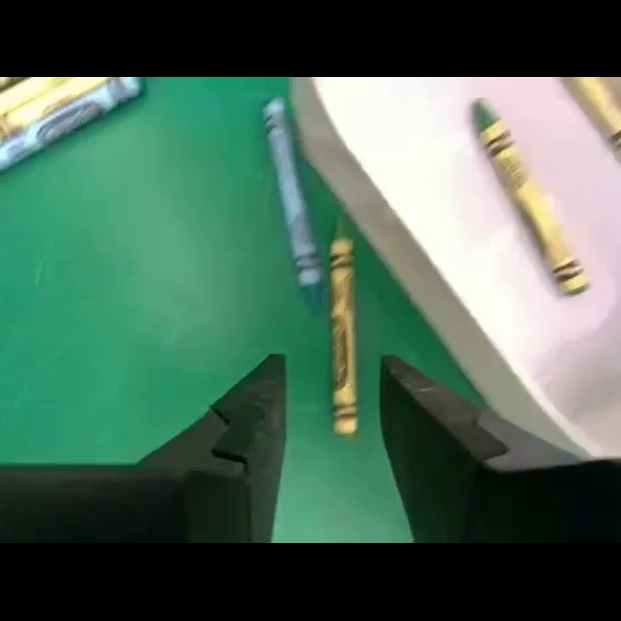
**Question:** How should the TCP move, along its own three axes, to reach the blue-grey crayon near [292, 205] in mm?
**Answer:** left: 14 millimetres / up: 33 millimetres / forward: 80 millimetres

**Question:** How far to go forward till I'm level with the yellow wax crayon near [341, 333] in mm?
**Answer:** 59 millimetres

